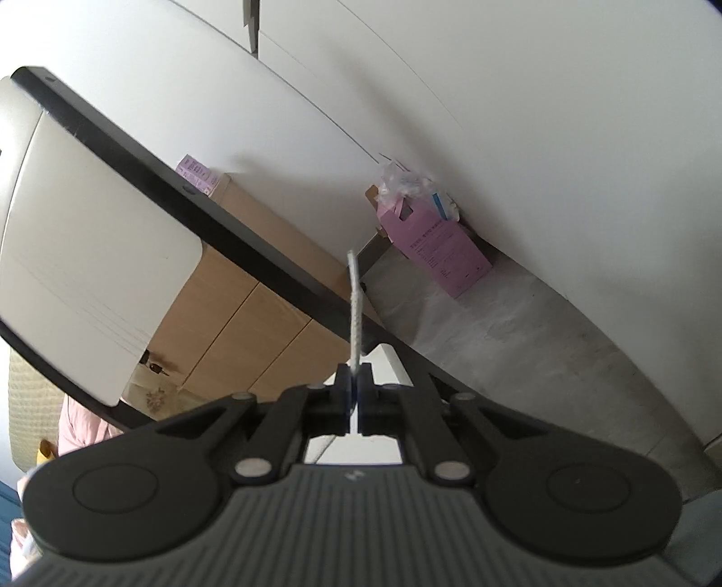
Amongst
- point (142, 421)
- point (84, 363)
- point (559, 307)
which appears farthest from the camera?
point (559, 307)

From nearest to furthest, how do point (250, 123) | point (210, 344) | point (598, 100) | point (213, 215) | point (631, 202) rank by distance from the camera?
1. point (598, 100)
2. point (631, 202)
3. point (213, 215)
4. point (210, 344)
5. point (250, 123)

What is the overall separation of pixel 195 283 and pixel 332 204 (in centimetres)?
58.8

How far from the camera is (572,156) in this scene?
183 millimetres

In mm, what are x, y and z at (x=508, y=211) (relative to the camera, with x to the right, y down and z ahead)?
(211, -107, 411)

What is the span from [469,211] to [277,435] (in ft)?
2.034

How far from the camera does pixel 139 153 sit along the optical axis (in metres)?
0.224

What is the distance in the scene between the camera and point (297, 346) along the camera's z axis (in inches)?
29.46

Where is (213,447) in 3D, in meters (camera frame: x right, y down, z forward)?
(-0.030, 0.033, 0.062)

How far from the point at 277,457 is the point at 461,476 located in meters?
0.036

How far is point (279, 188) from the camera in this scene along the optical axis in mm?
998

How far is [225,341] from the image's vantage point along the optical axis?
692 millimetres

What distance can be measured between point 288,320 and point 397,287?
44.2 centimetres

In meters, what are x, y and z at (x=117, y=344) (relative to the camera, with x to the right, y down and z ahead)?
(-0.260, 0.060, 0.304)

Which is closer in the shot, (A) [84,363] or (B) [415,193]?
(A) [84,363]

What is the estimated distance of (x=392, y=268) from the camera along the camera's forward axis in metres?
1.112

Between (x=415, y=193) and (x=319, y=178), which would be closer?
(x=415, y=193)

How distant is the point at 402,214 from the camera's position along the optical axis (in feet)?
2.267

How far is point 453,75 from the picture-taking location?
0.723ft

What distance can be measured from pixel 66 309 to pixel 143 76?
819mm

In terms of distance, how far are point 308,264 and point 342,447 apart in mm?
715

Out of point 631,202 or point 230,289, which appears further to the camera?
point 230,289

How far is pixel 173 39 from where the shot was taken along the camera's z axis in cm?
66.3
